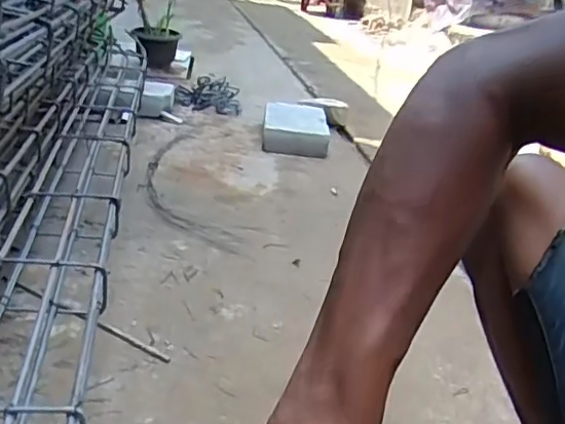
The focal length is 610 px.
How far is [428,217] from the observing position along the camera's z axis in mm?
314

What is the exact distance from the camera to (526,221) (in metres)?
0.506

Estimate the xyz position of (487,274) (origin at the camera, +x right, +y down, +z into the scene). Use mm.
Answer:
(176, 54, 526)

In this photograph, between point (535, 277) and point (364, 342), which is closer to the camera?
point (364, 342)

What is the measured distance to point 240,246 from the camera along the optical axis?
3.851 ft

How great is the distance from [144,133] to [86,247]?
692mm

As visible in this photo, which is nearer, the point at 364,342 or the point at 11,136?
the point at 364,342

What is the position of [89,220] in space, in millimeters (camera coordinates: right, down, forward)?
(-377, 16, 1197)

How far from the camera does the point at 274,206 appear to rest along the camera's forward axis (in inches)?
53.76

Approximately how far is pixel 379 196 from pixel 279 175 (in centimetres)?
126.1

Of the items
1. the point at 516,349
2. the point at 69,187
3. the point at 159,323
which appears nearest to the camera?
the point at 516,349

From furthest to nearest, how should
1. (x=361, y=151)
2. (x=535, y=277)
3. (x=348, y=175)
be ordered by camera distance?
1. (x=361, y=151)
2. (x=348, y=175)
3. (x=535, y=277)

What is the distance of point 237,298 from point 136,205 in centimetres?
36.4

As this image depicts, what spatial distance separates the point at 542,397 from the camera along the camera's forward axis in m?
0.541

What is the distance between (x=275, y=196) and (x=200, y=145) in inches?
14.88

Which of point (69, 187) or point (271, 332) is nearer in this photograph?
point (271, 332)

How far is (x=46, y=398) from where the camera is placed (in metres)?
0.754

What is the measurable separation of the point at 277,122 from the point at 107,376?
3.521ft

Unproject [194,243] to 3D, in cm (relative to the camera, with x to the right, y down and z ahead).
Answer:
(-17.0, 6.1, 118.2)

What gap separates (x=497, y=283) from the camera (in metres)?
0.527

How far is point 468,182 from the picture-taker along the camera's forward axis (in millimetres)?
319

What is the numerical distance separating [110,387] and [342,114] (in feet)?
4.720

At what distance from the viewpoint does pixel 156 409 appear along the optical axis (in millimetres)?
760
